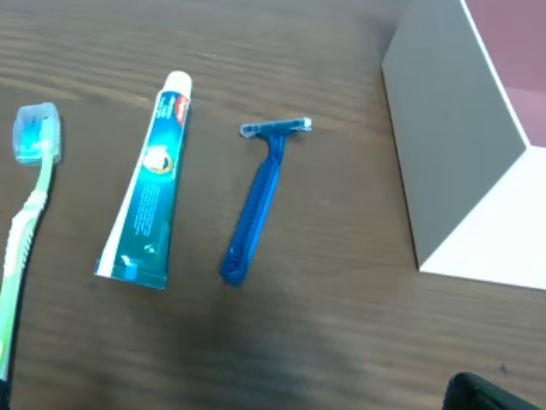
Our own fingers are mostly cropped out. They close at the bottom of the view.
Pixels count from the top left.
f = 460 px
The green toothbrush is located 0.214m from the end effector's fingertips.
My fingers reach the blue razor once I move 0.035m to the right, 0.007m up and 0.216m forward.
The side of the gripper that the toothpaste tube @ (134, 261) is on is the left.
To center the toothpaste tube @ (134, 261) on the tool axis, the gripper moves 0.040m to the left and 0.034m down.
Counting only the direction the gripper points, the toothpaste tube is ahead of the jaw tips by 0.121m.
